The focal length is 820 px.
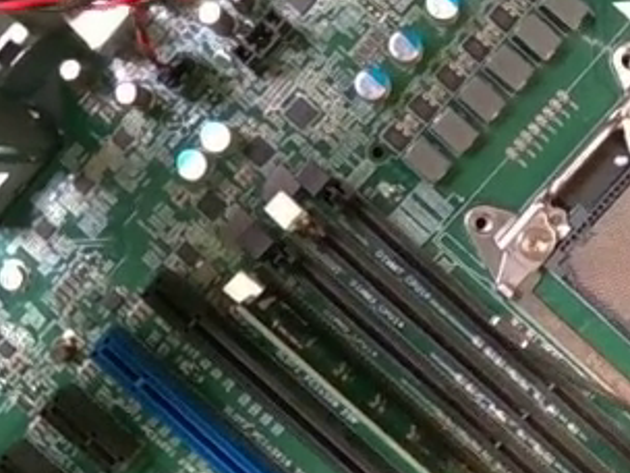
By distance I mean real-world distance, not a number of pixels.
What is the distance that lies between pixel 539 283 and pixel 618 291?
0.02m

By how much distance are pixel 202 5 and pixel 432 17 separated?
60 millimetres

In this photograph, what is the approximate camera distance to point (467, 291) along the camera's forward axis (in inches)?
8.23

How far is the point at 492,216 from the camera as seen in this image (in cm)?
20.7

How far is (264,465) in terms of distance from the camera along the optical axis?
21.7 centimetres

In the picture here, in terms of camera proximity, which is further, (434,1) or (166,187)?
(166,187)

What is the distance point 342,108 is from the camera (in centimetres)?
21.1

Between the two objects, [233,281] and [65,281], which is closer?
[233,281]

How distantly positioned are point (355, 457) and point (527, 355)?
5.1cm

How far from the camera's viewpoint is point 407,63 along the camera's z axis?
0.21m

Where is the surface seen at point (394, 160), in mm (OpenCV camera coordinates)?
(21, -20, 210)

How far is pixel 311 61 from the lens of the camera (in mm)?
211

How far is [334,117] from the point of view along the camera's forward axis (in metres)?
0.21

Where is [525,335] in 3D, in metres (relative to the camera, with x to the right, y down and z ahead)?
(0.055, 0.026, 0.209)

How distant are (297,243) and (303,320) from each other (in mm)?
20

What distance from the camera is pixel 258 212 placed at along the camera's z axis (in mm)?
215

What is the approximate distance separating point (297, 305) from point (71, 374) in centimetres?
6.4

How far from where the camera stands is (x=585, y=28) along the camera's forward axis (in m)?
0.20

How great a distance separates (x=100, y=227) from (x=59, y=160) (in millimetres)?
21

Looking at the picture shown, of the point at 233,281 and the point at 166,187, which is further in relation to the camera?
the point at 166,187

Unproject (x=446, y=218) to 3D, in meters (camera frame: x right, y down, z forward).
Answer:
(0.034, -0.005, 0.209)
